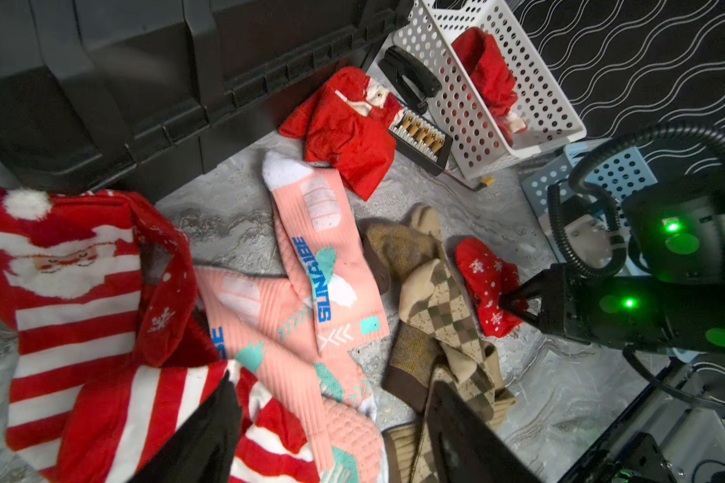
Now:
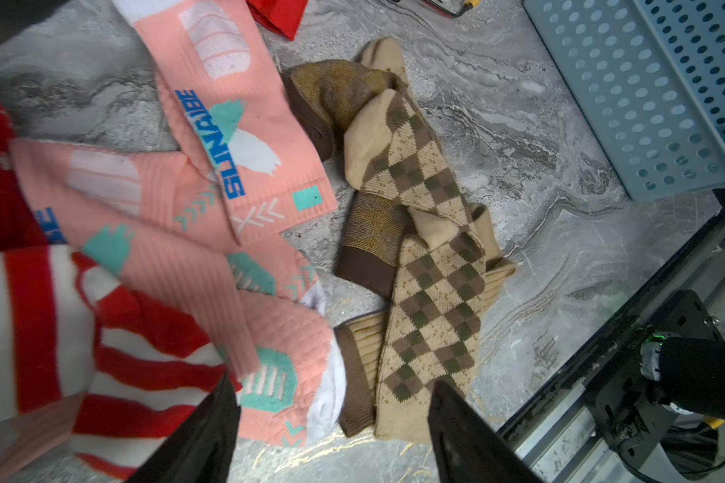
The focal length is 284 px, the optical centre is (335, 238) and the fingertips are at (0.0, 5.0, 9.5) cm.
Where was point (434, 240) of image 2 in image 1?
[461, 375]
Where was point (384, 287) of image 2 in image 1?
[419, 404]
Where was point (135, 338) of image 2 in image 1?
[271, 436]
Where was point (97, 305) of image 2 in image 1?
[256, 410]
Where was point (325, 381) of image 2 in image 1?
out of view
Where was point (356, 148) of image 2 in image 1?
[411, 297]
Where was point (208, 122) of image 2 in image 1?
[316, 267]
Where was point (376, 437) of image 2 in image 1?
out of view
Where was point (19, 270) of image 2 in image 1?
[211, 378]
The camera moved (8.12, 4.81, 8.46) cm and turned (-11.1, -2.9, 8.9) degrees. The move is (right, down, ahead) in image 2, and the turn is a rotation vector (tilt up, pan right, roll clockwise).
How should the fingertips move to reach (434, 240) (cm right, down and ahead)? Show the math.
Match in image 1: (461, 375)
Lens distortion: small, but non-square pixels can throw off triangulation
Depth ≈ 20.1 cm
Right of the camera = (x - centre x) × depth / focal length = (434 - 335) × 20.1 / 284 = 7.0 cm
Down from the camera = (y - centre y) × depth / focal length = (240 - 238) × 20.1 / 284 = 0.1 cm
Offset = (right, down, depth) - fingertips = (7.0, 0.1, 20.1) - (0.0, 5.0, 9.5) = (7.0, -4.9, 10.6) cm
Between the fingers? no
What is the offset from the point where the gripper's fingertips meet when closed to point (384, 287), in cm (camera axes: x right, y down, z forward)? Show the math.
Match in image 1: (419, 404)
Lens distortion: small
With the camera's turn undone = (419, 404) rotated by (11.1, 2.9, -8.9) degrees = (446, 325)
Parallax in x = 446 - 384 = 62 px
Pixels from centre = 446 - 335 = 111 px
Depth = (focal length × move right - pixels from centre × move ahead) / parallax = (284 × 8.12 - 111 × 8.46) / 62 = (2306.08 - 939.06) / 62 = 1367.02 / 62 = 22.0 cm
Right of the camera ≈ 3.8 cm
Down from the camera ≈ 3.5 cm
Offset = (right, down, depth) - fingertips = (3.8, 3.5, 22.0) - (0.0, 5.0, 9.5) = (3.8, -1.5, 12.5) cm
Between the fingers? no
